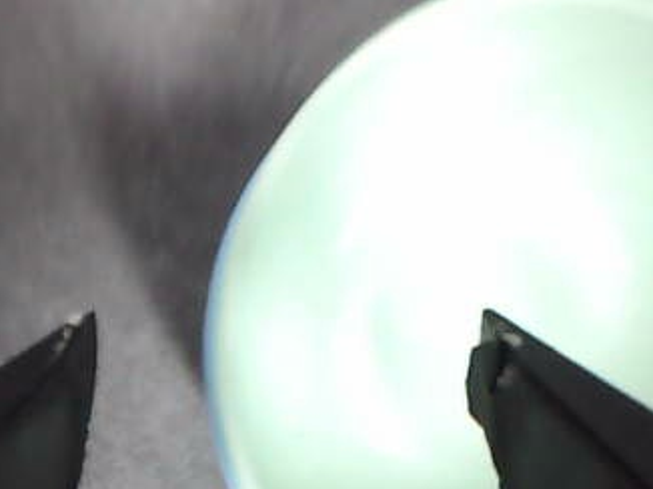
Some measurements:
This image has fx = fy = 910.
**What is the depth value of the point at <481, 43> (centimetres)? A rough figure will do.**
21 centimetres

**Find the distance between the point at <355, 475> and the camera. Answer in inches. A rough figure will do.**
8 inches

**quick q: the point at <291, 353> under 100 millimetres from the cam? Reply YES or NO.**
NO

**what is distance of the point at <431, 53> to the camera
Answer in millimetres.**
203 millimetres

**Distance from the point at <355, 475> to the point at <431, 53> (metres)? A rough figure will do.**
0.10 metres

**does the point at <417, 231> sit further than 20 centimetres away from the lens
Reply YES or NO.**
YES

